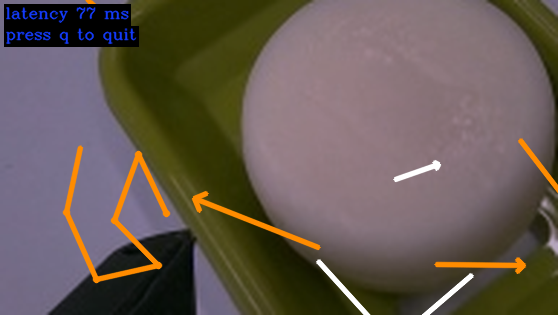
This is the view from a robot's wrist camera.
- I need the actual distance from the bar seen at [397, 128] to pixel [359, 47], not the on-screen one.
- Roughly 1.9 centimetres in a straight line.
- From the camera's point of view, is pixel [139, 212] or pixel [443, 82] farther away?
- Pixel [139, 212] lies farther out.
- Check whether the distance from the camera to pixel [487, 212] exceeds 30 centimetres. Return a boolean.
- false
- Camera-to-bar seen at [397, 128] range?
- Depth: 12.0 centimetres.
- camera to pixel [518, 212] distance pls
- Depth: 11.5 centimetres.
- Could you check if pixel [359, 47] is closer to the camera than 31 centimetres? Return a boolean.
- true
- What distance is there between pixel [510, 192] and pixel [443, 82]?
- Estimated: 2.5 centimetres.
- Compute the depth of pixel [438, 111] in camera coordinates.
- The depth is 12.0 centimetres.
